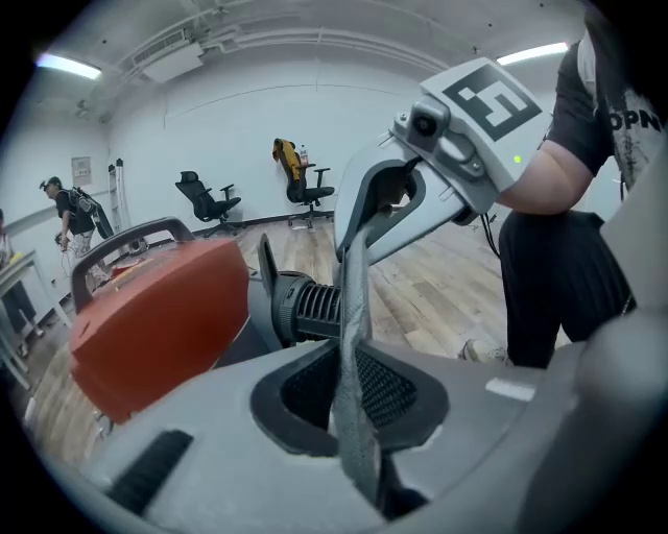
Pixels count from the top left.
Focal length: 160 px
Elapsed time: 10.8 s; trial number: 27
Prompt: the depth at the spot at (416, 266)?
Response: 97.7 cm or so.

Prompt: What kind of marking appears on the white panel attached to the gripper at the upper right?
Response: A black and white square marker

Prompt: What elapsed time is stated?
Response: 10.8 s

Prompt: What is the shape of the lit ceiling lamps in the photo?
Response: Long and straight, like bars

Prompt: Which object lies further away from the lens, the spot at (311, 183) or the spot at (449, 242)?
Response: The spot at (311, 183) is the farther one.

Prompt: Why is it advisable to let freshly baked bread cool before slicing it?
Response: Cooling allows the crumb to set, so the bread slices cleanly without becoming gummy.

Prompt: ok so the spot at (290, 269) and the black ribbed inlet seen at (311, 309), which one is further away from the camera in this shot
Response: The spot at (290, 269), by depth.

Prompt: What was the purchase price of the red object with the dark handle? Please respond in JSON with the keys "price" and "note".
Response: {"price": null, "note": "The price cannot be determined from the photo."}

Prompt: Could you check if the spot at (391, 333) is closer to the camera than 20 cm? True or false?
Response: false

